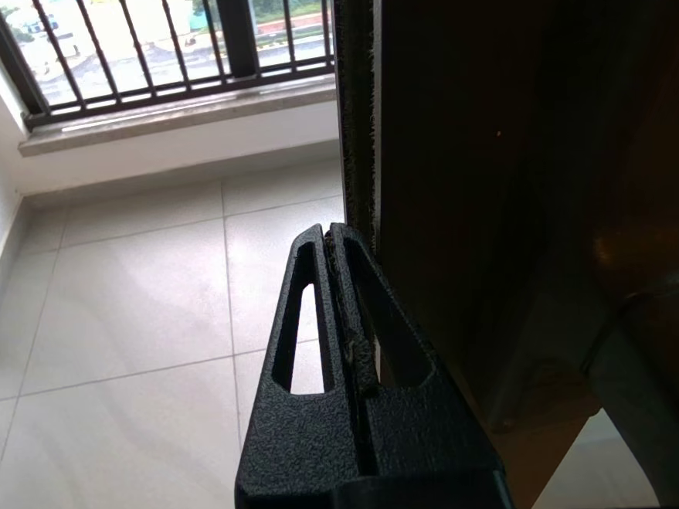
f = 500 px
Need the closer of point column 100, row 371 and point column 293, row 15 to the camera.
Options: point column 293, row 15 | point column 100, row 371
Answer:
point column 100, row 371
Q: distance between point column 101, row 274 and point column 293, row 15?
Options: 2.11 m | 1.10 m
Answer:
1.10 m
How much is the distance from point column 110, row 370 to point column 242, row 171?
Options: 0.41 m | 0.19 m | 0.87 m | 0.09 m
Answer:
0.87 m
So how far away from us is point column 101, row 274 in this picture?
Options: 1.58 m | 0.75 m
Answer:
1.58 m
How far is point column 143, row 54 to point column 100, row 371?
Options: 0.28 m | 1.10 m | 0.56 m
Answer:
1.10 m
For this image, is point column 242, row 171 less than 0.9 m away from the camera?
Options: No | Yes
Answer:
No
